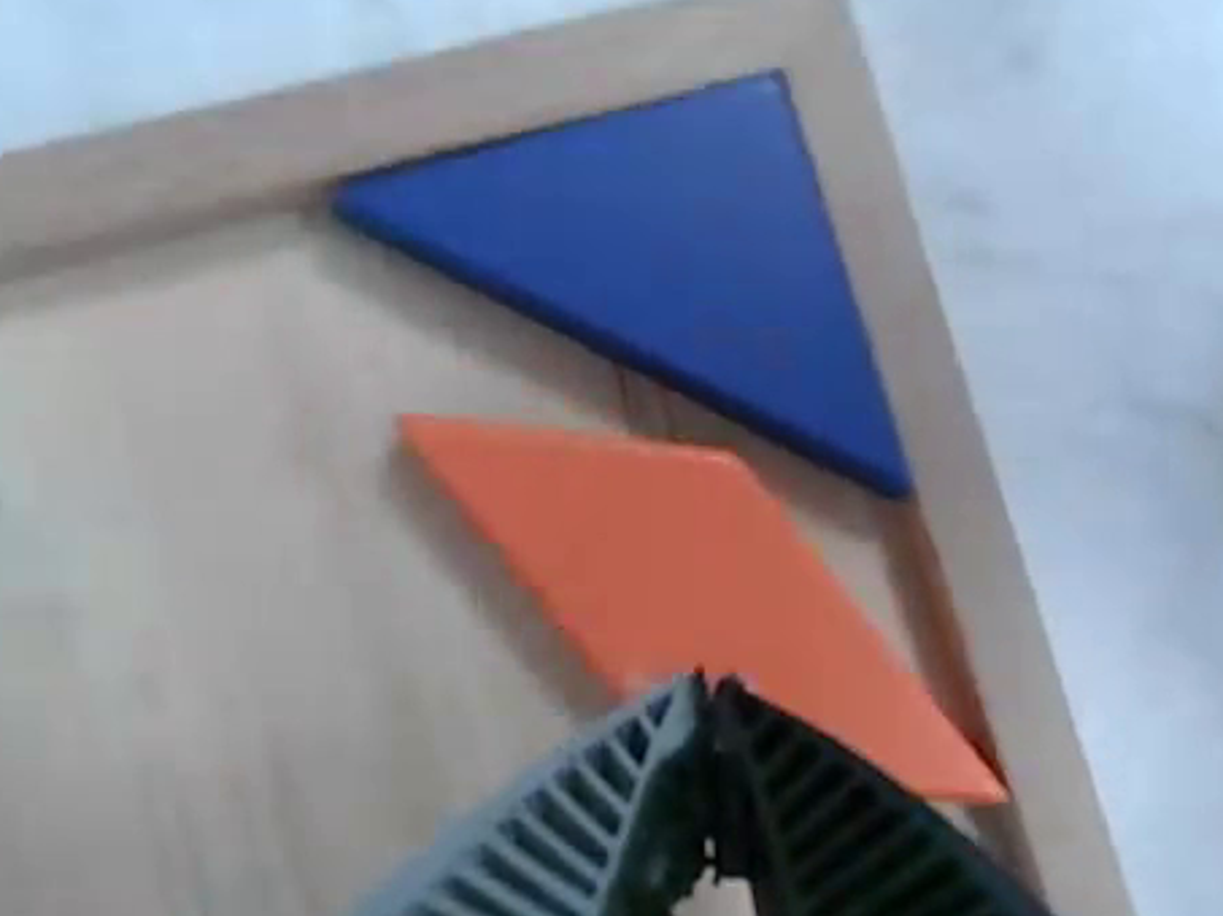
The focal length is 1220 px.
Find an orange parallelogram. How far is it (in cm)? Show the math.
Position in the image: (687, 566)
Opposite edges: (610, 688), (800, 528)
Apparent size = sqrt((800 - 610)^2 + (688 - 528)^2) = 248 px
Actual size: about 2.6 cm
Depth = focal length * actual size / apparent size = 1220 * 2.6 / 248 = 12.8 cm
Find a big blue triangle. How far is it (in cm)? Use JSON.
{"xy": [660, 244], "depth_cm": 12.6}
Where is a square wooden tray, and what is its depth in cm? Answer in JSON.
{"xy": [984, 582], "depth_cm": 13.1}
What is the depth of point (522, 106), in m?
0.12
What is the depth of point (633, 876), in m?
0.10
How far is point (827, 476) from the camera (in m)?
0.13
